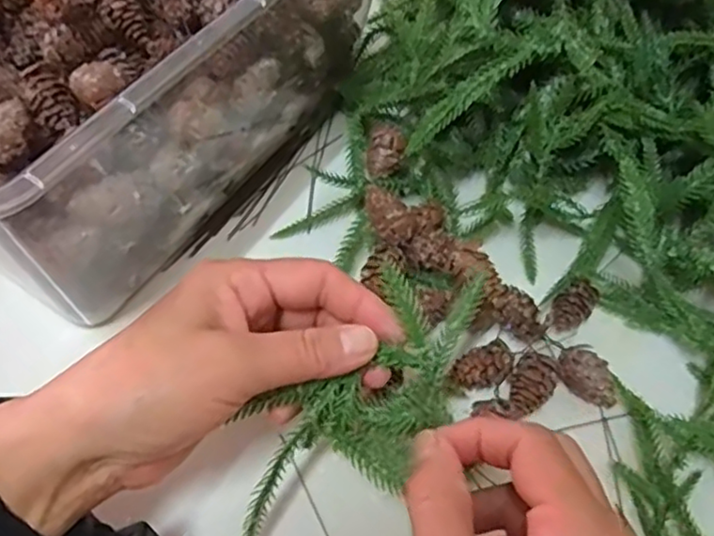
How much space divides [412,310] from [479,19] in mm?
173

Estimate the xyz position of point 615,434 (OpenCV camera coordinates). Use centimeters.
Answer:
(13.5, 8.7, 33.8)

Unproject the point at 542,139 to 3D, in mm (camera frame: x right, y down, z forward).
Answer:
(103, -71, 360)

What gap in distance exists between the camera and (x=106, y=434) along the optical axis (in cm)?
21.9

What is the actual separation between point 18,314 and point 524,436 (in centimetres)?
27.6

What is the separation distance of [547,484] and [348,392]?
0.292 ft

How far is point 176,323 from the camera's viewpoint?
0.235m

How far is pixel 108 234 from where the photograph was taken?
0.309m

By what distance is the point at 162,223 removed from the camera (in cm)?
34.3

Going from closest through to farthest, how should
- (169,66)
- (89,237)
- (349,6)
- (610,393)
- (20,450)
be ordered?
1. (20,450)
2. (169,66)
3. (89,237)
4. (610,393)
5. (349,6)

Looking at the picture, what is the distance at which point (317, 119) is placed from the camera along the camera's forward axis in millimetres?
428

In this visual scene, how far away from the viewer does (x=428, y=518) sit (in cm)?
21.3

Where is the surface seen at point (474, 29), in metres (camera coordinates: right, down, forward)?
(0.062, -0.126, 0.343)

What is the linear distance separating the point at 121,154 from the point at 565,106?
23.8 centimetres

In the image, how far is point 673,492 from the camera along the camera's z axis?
0.316m

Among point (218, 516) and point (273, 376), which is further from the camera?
point (218, 516)

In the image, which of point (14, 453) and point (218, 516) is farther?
point (218, 516)

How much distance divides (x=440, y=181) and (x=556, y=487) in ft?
0.726

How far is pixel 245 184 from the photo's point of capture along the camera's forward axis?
15.77 inches

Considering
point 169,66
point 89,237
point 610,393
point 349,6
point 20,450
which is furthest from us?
point 349,6

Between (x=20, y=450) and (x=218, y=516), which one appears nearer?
(x=20, y=450)

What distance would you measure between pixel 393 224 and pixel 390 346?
99mm

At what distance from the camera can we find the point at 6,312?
354 millimetres
